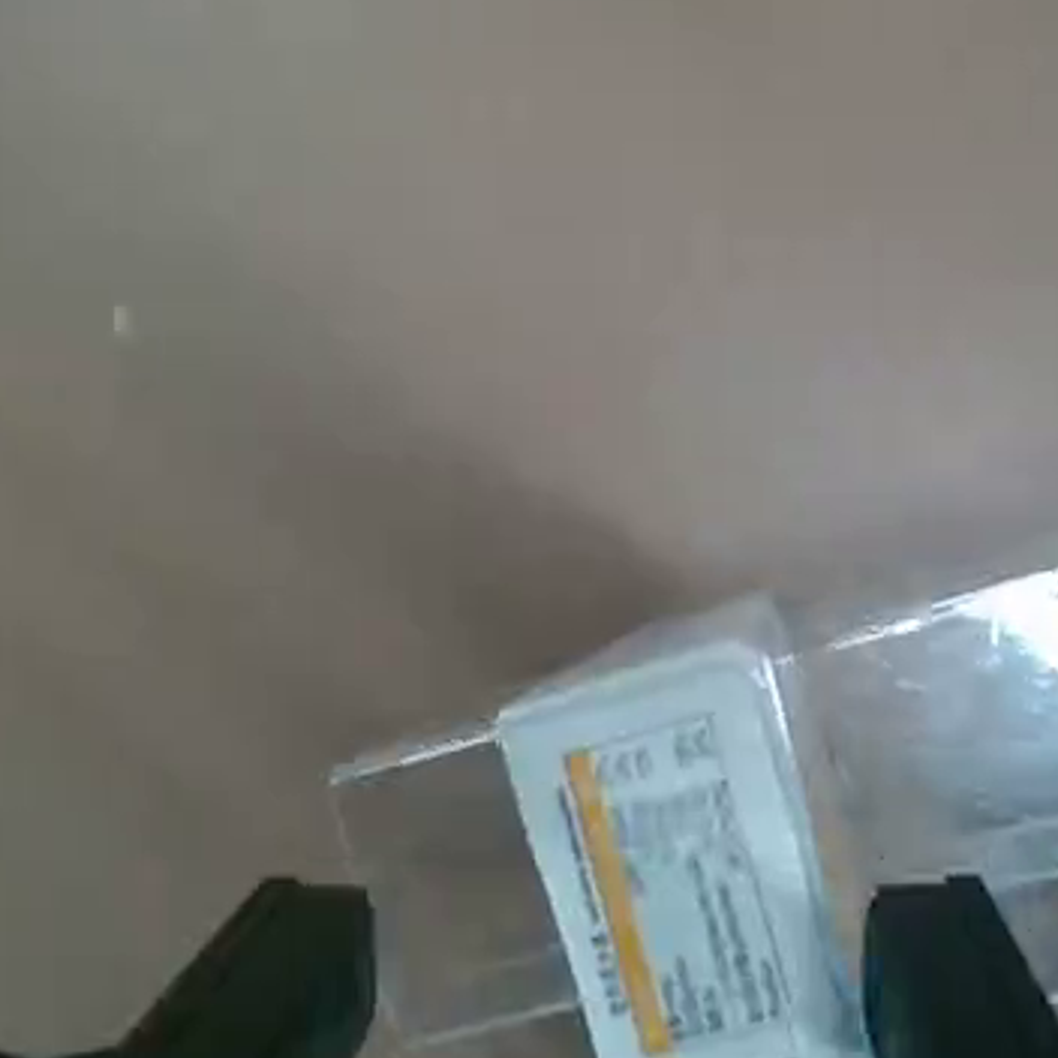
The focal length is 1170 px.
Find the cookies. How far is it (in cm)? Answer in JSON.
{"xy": [686, 915], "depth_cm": 14.7}
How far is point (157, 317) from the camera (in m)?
0.467
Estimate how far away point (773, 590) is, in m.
0.452
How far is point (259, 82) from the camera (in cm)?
46.3
